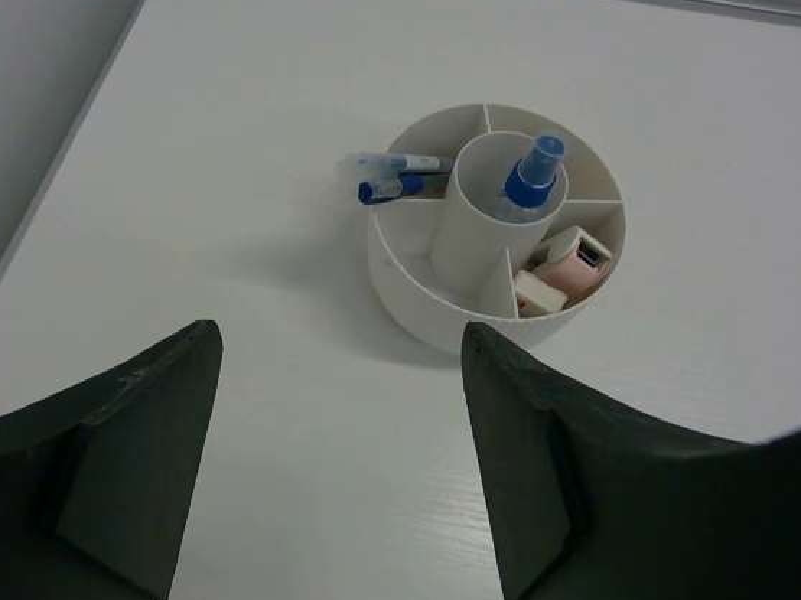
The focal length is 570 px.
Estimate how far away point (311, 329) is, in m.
0.378
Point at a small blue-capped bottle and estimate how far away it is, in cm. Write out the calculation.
Position in the image: (521, 201)
Edge pixels: (515, 223), (545, 131)
Size in pixels = √((545 - 515)² + (223 - 131)²) = 97 px
Real size ≈ 5.1 cm
Distance from the camera = focal length × real size / size in pixels = 570 × 5.1 / 97 = 30.0 cm
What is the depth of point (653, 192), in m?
0.439
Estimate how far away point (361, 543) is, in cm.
32.0
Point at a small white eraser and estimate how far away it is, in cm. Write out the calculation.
Position in the image: (537, 299)
Edge pixels: (514, 288), (555, 312)
Size in pixels = √((555 - 514)² + (312 - 288)²) = 48 px
Real size ≈ 2.6 cm
Distance from the camera = focal length × real size / size in pixels = 570 × 2.6 / 48 = 30.9 cm
